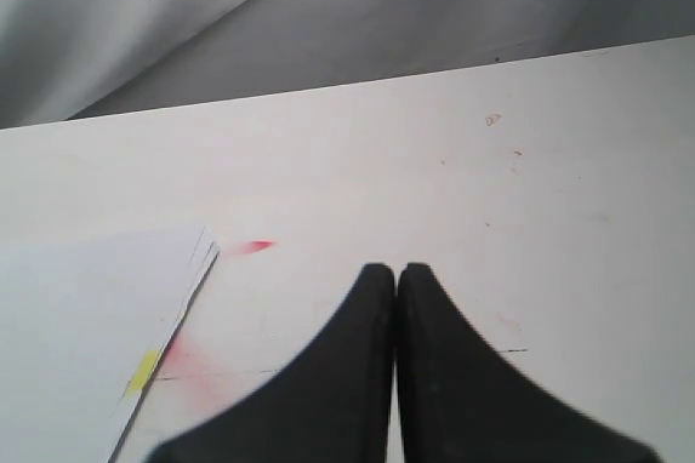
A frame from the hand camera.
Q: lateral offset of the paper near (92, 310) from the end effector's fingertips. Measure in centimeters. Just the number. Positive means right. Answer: -20.2
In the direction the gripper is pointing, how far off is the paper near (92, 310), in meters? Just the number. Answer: 0.259
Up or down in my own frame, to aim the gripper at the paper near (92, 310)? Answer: down
